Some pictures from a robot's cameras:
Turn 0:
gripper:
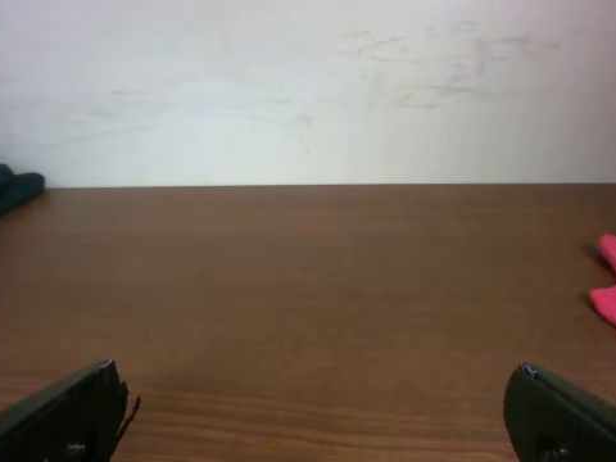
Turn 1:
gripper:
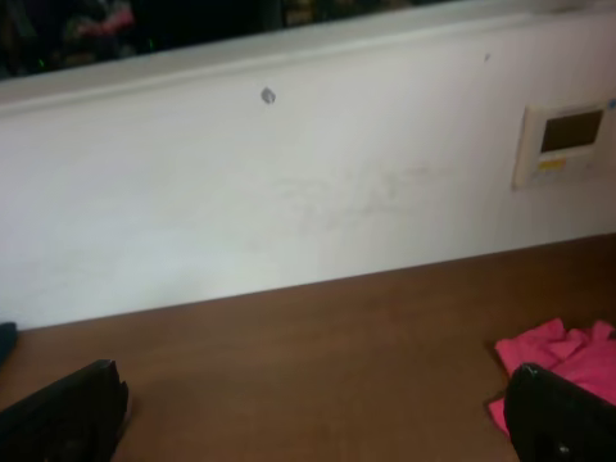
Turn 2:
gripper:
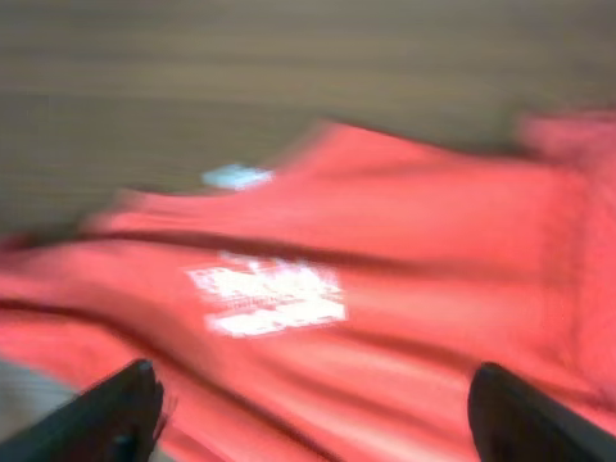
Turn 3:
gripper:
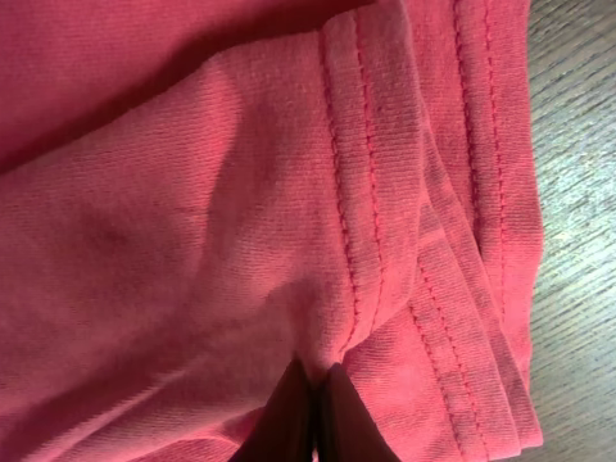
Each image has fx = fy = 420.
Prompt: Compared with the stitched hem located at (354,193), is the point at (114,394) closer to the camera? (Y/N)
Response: N

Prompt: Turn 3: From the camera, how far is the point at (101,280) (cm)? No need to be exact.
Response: 10

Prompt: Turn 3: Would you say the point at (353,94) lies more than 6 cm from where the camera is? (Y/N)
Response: Y

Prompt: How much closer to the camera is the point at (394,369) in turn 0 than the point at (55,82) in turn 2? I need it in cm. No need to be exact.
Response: 6

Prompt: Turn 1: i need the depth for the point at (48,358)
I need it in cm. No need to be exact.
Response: 67

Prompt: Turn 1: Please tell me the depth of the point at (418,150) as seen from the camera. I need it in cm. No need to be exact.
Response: 59

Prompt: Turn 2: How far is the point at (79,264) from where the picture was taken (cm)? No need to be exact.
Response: 36

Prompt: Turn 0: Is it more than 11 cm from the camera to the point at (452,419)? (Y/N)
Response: Y

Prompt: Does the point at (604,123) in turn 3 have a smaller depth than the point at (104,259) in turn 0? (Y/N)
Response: Y

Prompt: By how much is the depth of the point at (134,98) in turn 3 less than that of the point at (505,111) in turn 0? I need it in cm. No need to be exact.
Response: 46

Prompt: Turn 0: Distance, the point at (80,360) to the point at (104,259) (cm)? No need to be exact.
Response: 16

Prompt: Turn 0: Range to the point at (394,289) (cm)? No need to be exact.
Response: 40

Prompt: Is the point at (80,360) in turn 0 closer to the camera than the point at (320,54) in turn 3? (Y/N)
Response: N

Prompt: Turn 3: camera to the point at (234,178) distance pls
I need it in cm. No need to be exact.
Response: 9

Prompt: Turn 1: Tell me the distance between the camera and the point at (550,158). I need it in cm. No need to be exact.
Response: 60

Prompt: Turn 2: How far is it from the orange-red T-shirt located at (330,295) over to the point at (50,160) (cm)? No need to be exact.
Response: 28

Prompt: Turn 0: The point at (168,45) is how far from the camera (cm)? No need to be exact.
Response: 56

